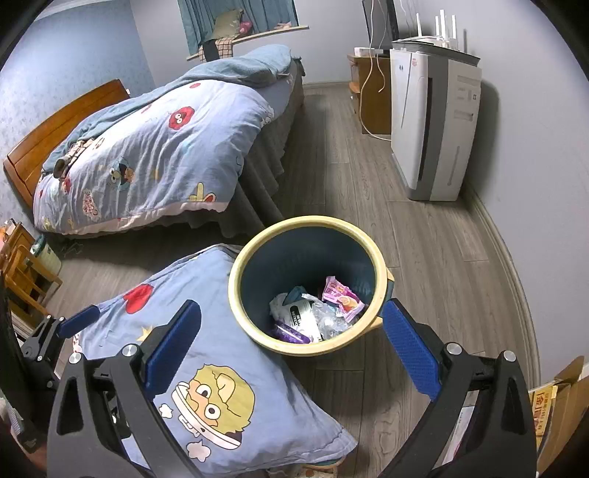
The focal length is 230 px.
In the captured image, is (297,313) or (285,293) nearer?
(297,313)

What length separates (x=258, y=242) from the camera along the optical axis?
1.394ft

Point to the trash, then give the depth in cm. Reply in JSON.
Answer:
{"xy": [316, 313], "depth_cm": 45.7}

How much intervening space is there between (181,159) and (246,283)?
0.310 m

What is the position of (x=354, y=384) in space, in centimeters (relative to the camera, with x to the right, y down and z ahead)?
(14.9, 33.8, 44.2)

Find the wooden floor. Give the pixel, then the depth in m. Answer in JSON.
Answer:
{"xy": [434, 242], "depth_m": 0.655}

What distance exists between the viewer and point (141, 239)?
3.066 ft

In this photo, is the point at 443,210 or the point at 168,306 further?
the point at 443,210

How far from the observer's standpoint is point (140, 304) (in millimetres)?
404

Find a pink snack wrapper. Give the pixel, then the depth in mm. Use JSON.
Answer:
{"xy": [342, 298], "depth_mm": 461}

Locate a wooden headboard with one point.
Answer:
(55, 128)

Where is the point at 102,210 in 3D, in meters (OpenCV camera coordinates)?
(-0.772, -0.123, 0.676)

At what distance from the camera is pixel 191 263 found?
1.475 ft

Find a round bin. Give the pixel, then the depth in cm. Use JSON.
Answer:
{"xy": [379, 257], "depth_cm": 34.9}

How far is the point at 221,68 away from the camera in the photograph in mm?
538

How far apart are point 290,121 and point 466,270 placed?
3.608 ft

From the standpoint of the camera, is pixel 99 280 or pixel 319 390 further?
pixel 99 280

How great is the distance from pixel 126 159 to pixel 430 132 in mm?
989

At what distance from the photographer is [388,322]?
0.338 feet

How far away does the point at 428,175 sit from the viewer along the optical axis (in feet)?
2.292

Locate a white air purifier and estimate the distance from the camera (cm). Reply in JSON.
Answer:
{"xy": [434, 121], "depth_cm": 54.3}

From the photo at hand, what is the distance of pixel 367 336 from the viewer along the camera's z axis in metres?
0.514

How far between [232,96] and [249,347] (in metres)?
0.539
